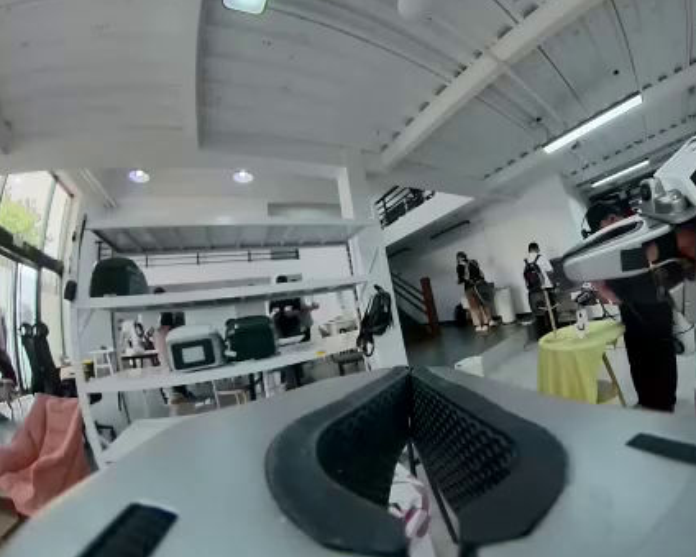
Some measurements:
Q1. Which of the point at (626, 257) and the point at (357, 91) is at the greater distance from the camera?
Options: the point at (357, 91) | the point at (626, 257)
A1. the point at (357, 91)

Q2. Has the point at (555, 73) got more than 0.6 m of space between it and the camera?
Options: Yes | No
A2. Yes

Q3. What is the depth value of the point at (450, 242)?
Options: 5.38 m | 2.87 m
A3. 5.38 m

Q4. From the camera's point of view, is the point at (554, 125) or the point at (476, 352) farther away?
Options: the point at (476, 352) | the point at (554, 125)
A4. the point at (476, 352)

Q5. Could you estimate how far the point at (452, 137) is from the camera?
Options: 0.56 m | 0.27 m | 2.37 m | 1.15 m
A5. 2.37 m

Q6. Can you measure the point at (626, 257) to the point at (554, 125)?
Options: 6.01 m | 3.46 m
A6. 3.46 m

